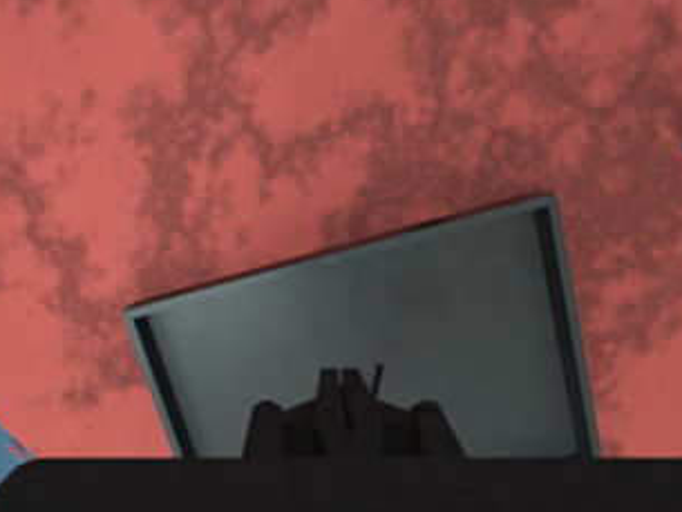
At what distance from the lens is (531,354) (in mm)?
272

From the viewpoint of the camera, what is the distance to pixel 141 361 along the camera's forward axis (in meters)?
0.241

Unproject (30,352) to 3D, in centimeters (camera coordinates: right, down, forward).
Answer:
(-16.2, 5.0, 25.9)

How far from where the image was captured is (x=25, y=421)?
265mm

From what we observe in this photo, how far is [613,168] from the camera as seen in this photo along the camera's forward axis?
0.262 meters

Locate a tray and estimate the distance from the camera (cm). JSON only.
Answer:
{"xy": [399, 314], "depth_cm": 26.4}

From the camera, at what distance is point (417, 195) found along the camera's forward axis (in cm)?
25.8

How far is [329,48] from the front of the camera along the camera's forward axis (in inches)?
9.65

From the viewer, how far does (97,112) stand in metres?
0.242

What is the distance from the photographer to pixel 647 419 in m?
0.285
